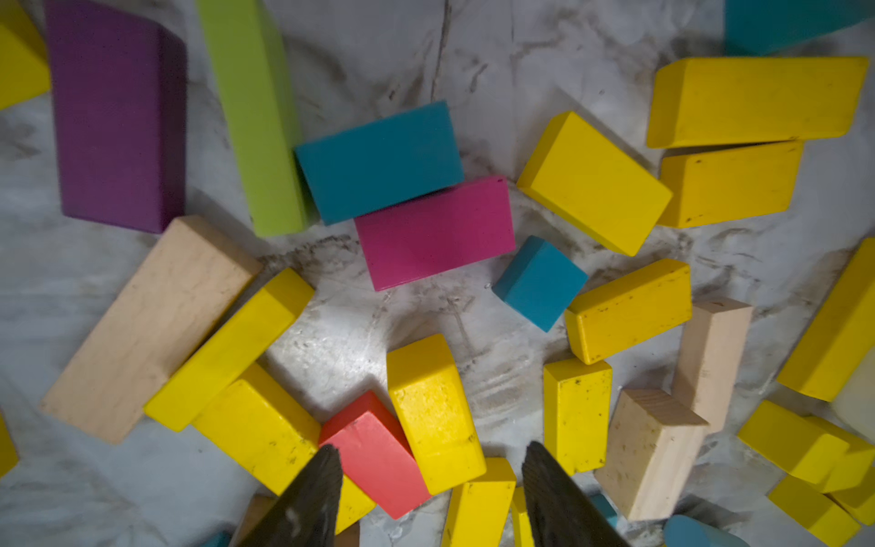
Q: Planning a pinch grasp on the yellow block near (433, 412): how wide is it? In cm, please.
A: Maybe 2.8 cm.
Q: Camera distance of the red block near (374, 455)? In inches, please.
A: About 5.6 in.
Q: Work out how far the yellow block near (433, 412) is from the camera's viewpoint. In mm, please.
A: It's roughly 126 mm from the lens.
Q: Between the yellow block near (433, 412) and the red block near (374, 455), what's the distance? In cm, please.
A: 4.1 cm or so.
